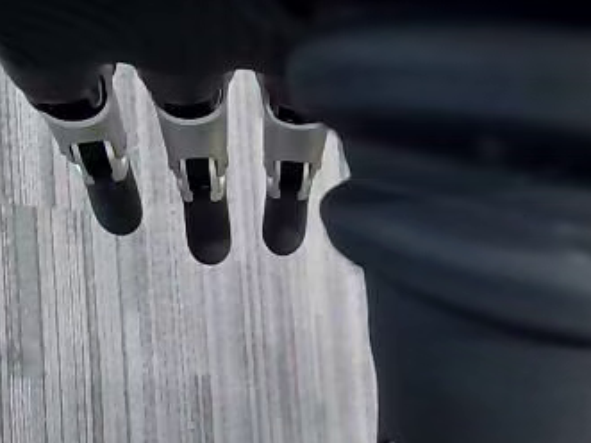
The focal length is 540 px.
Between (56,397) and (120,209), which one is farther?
(56,397)

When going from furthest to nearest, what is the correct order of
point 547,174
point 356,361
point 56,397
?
point 356,361 > point 56,397 > point 547,174

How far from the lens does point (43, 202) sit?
22.37 inches

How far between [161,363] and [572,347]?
0.560 meters

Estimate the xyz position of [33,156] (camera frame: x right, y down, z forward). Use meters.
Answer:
(-0.267, -0.062, 0.577)

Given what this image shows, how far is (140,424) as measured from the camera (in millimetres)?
547

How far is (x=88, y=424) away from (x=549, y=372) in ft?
1.812

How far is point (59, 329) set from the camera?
1.770 feet

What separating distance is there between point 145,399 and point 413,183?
560 millimetres

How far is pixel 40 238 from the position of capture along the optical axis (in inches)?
21.93

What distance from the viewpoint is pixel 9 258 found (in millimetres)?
540

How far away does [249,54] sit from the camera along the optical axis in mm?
83

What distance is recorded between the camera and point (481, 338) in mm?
66

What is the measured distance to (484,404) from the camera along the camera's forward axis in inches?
2.83

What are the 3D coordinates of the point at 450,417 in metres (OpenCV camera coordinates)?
(0.026, 0.033, 0.086)

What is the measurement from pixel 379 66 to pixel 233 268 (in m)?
0.596

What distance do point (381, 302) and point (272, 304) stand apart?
58.8cm

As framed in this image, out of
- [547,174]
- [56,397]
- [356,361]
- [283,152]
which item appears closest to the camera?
[547,174]

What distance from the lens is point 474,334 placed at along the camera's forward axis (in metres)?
0.066

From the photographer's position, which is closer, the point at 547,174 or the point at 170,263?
the point at 547,174

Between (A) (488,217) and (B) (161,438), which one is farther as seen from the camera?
(B) (161,438)

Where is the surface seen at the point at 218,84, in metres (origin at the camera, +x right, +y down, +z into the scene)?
(-0.020, -0.034, 0.148)

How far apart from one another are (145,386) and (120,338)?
5.8 cm
